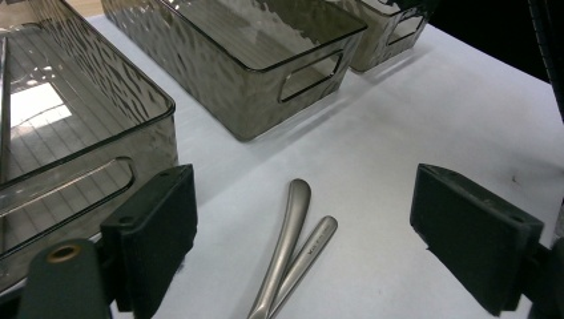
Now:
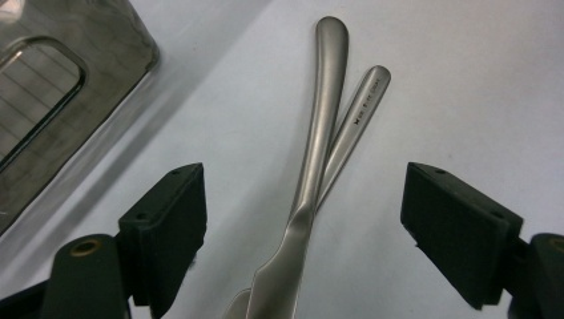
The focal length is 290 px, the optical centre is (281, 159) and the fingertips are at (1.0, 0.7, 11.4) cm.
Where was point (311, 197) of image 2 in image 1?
[268, 304]
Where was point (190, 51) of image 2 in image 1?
[201, 182]
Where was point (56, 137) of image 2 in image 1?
[86, 221]
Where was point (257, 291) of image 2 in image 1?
out of view
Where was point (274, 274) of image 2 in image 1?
out of view
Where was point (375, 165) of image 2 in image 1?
[321, 289]
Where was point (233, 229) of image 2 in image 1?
out of view
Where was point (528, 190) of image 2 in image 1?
out of view
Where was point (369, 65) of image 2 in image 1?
[323, 215]
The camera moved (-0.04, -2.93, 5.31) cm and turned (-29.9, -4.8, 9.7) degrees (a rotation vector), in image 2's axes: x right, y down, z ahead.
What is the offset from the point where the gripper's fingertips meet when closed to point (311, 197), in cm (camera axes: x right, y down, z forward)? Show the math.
Same point in image 1: (268, 304)
Lens distortion: small
Without the rotation = (268, 304) rotated by (29.9, 4.8, -9.7) degrees = (303, 141)
Parallax in y = 141 - 197 = -56 px
Pixels from centre = 141 - 159 = -18 px
Depth = (focal length * move down - pixels from centre * move ahead) / parallax = (290 * (-2.93) - (-18) * 5.31) / (-56) = (-849.7 - (-95.58)) / (-56) = -754.12 / (-56) = 13.5 cm
Right of the camera = (x - centre x) * depth / focal length = (311 - 281) * 13.5 / 290 = 1.4 cm
Down from the camera = (y - centre y) * depth / focal length = (197 - 159) * 13.5 / 290 = 1.8 cm
From the fingertips = (right, down, depth) - fingertips = (1.4, 1.8, 13.5) - (1.0, 0.7, 11.4) = (0.4, 1.1, 2.1) cm
Would the fingertips close on that exact spot? no
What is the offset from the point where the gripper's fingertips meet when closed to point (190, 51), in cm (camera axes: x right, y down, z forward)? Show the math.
Same point in image 1: (201, 182)
Lens distortion: small
Without the rotation = (201, 182) rotated by (29.9, 4.8, -9.7) degrees = (213, 36)
Parallax in x = 213 - 190 = 23 px
Pixels from centre = 213 - 281 = -68 px
Depth = (focal length * move right - pixels from centre * move ahead) / parallax = (290 * (-0.04) - (-68) * 5.31) / 23 = (-11.6 - (-361.08)) / 23 = 349.48 / 23 = 15.2 cm
Right of the camera = (x - centre x) * depth / focal length = (190 - 281) * 15.2 / 290 = -4.8 cm
Down from the camera = (y - centre y) * depth / focal length = (51 - 159) * 15.2 / 290 = -5.7 cm
From the fingertips = (right, down, depth) - fingertips = (-4.8, -5.7, 15.2) - (1.0, 0.7, 11.4) = (-5.8, -6.4, 3.8) cm
Would the fingertips close on that exact spot? no
